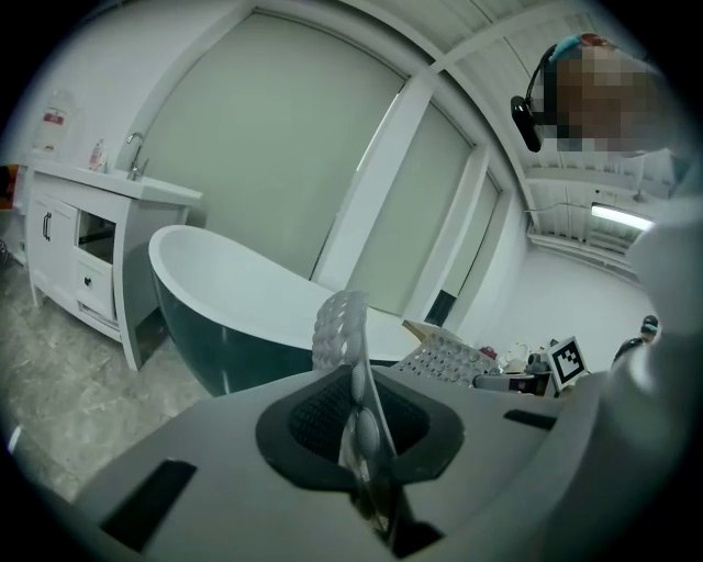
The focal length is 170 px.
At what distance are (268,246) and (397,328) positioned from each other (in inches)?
39.47

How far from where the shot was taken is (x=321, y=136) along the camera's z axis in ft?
2.948

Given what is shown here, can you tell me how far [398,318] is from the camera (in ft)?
5.273

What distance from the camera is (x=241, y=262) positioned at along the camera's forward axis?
0.762 metres

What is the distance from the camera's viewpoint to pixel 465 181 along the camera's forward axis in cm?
138.2

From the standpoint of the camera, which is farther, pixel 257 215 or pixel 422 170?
pixel 422 170

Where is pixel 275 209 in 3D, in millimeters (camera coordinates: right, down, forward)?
(-496, -468, 964)

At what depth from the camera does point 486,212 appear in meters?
1.743

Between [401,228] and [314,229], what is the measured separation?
730mm

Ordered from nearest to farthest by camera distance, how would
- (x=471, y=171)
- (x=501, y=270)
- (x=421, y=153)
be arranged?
(x=421, y=153) < (x=471, y=171) < (x=501, y=270)

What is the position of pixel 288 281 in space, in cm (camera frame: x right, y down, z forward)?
(-36.5, 0.0, 91.3)

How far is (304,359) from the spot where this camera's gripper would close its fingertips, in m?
0.346

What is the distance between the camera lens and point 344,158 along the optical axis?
1.007 meters

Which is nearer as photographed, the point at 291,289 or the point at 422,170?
the point at 291,289

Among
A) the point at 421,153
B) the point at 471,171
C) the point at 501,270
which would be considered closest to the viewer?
the point at 421,153

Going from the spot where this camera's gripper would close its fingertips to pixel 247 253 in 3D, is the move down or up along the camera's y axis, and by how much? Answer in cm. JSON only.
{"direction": "up", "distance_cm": 20.8}

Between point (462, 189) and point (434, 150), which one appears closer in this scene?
point (434, 150)

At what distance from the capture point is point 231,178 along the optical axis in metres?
0.792

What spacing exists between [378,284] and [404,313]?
46.7 centimetres

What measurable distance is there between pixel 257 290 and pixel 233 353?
53.7 centimetres

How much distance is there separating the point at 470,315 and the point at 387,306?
1.288 metres

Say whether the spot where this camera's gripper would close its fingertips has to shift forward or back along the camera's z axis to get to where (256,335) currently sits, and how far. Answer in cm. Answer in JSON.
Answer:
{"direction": "forward", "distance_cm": 20.8}

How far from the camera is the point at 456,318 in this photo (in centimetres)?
194.9

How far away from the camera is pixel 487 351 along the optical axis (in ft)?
6.751

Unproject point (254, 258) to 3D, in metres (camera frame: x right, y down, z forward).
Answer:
(-0.529, -0.125, 0.817)

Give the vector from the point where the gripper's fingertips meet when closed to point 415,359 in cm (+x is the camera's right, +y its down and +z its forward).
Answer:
(14.5, 13.4, 25.3)

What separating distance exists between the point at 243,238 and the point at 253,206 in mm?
214
